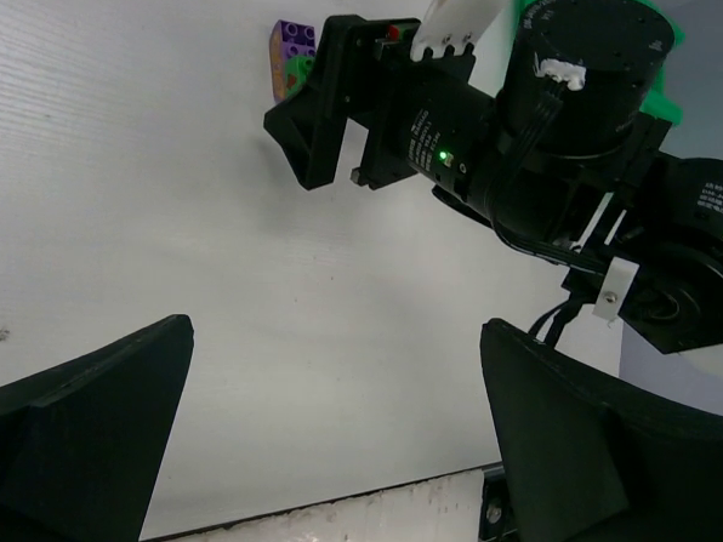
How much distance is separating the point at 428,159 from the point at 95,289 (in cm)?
21.7

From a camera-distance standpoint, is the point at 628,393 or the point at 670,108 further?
the point at 670,108

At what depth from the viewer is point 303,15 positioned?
37.8 centimetres

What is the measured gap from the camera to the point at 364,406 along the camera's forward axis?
429mm

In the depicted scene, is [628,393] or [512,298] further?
[512,298]

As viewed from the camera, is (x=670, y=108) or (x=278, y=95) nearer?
(x=278, y=95)

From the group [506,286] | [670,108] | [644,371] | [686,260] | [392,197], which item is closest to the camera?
[686,260]

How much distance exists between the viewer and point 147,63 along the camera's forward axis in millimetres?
305

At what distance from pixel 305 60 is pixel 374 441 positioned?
329 mm

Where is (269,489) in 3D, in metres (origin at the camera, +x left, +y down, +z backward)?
(0.073, 0.173, -0.371)

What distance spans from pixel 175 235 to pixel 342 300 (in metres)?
0.151

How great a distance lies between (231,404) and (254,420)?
0.96 inches

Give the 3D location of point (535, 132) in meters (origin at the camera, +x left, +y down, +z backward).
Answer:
(-0.069, -0.055, -0.190)

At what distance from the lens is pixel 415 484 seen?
47.7 centimetres

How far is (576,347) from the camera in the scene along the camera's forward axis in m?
0.670

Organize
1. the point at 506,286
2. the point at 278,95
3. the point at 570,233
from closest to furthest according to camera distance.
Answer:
the point at 570,233 → the point at 278,95 → the point at 506,286

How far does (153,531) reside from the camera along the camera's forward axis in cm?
31.6

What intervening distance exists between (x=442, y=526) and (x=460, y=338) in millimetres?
200

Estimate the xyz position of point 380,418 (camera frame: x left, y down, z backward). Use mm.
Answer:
(-17, 138, -442)

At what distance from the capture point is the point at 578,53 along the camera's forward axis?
167mm

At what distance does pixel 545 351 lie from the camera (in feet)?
0.370

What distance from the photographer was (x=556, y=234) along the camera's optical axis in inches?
8.95

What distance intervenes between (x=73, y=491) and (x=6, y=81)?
269 mm
